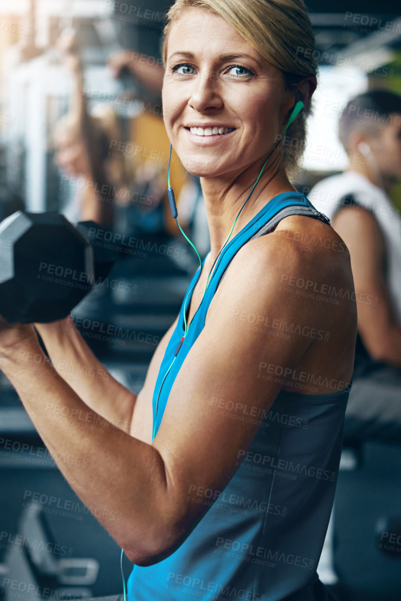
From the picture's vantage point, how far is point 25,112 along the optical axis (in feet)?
17.9

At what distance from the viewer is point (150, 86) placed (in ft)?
8.50

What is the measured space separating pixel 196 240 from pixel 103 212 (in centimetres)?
341

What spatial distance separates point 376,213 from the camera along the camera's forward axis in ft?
7.21

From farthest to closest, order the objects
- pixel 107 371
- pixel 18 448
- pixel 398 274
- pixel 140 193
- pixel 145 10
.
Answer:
1. pixel 140 193
2. pixel 145 10
3. pixel 18 448
4. pixel 398 274
5. pixel 107 371

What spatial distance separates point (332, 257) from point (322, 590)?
0.51 metres

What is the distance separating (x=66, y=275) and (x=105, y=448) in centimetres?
20

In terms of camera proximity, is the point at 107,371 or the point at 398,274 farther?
the point at 398,274

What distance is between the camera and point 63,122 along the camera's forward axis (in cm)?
350

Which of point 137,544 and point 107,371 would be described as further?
point 107,371

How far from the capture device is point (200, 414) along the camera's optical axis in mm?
764

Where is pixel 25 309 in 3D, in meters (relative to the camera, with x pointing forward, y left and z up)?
(0.65, 0.17, -0.01)

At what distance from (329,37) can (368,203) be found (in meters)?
5.36

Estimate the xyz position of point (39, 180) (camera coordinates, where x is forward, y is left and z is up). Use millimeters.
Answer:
(4816, 1175, 878)

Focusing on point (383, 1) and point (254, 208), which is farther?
point (383, 1)

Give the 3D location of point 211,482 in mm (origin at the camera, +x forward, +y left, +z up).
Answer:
(769, -12, -210)

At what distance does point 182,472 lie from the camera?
75cm

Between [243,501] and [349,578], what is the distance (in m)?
1.83

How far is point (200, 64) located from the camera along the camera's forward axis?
93 centimetres

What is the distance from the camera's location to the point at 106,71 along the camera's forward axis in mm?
9639

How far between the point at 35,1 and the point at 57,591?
99.3 inches

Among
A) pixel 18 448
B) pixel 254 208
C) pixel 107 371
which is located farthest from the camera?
pixel 18 448

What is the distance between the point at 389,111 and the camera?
2.54m
